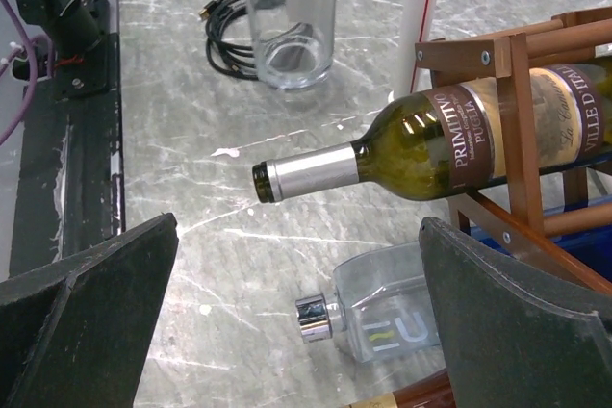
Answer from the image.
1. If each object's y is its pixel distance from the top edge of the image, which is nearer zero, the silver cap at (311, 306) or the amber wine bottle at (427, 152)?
the amber wine bottle
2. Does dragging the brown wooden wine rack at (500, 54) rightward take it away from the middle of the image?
yes
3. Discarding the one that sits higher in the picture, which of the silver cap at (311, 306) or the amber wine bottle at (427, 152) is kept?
the silver cap
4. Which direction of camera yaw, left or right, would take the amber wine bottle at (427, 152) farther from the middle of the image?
left
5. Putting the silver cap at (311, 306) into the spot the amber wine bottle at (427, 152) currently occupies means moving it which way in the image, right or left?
right
